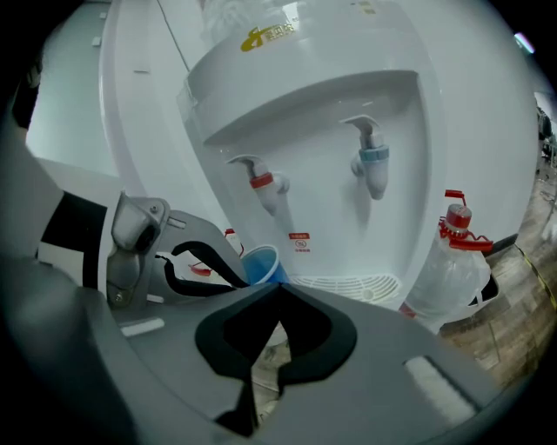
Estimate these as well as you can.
* **estimated 3D distance, the white drip grille at 348,282 to the red tap at 265,185:** 0.224 meters
* **depth at the white drip grille at 348,282:** 0.214 meters
* **depth order the red tap at 265,185 vs the blue tap at 373,164 - farther:** the red tap
* **farther object (the spot at pixel 279,102 | the spot at pixel 366,122):** the spot at pixel 279,102
* **the spot at pixel 308,152-to-spot at pixel 300,276 depth gap:** 0.118 meters
* **the spot at pixel 379,269 depth from viewpoint:** 0.193 meters
